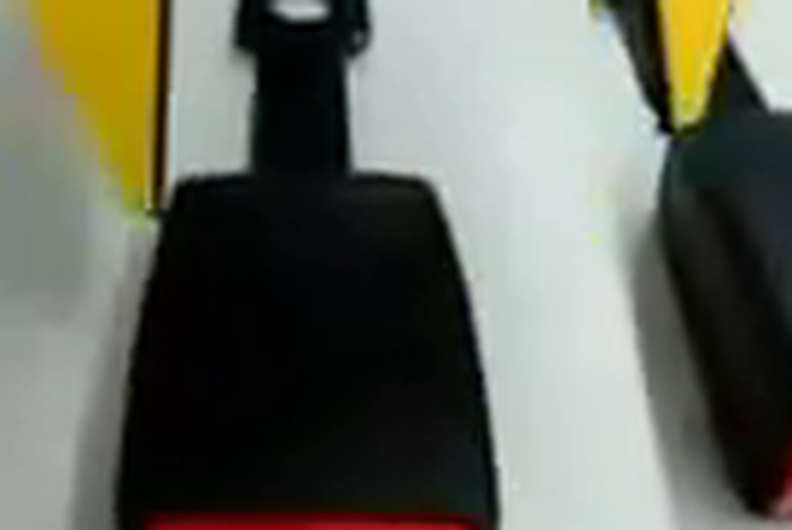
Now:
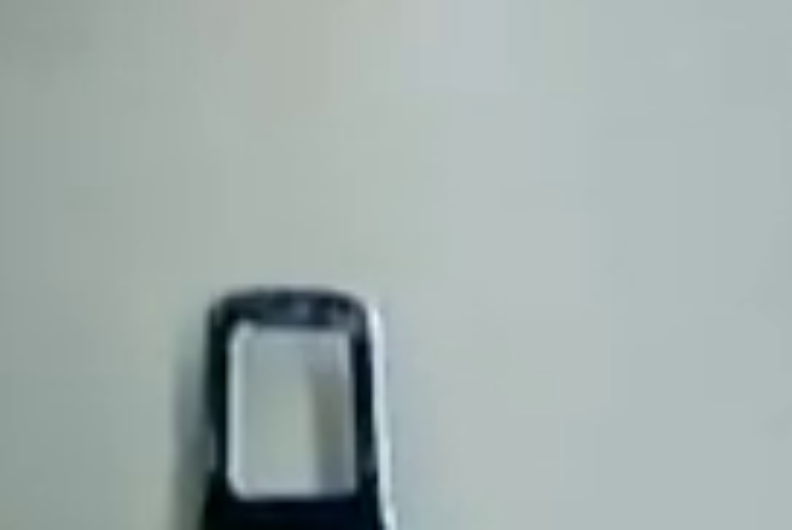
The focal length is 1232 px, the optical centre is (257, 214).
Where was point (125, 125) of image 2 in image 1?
out of view
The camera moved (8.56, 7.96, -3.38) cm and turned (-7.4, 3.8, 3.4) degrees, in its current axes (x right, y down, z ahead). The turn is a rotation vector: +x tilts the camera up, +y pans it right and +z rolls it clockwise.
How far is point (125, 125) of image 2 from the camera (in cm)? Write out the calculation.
Match in image 1: out of view, so can't triangulate
Depth by eye ≈ 18.7 cm
